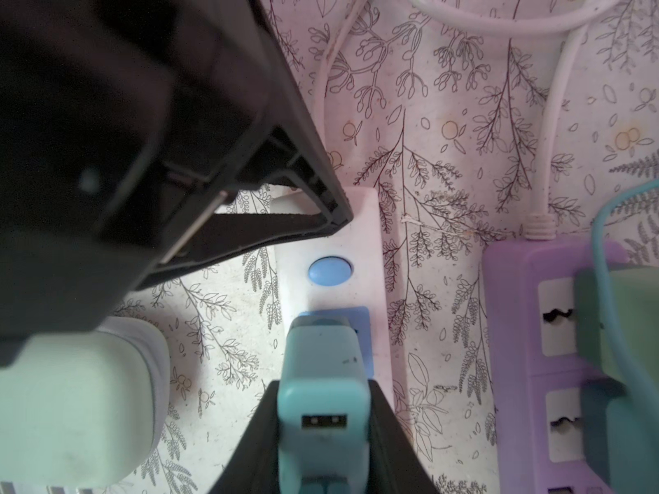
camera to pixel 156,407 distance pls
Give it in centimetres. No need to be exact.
14
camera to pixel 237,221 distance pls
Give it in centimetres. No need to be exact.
9
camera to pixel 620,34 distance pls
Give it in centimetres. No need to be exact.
15
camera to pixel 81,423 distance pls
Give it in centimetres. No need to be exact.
12
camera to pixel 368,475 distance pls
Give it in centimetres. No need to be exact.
8
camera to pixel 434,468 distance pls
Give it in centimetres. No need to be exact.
17
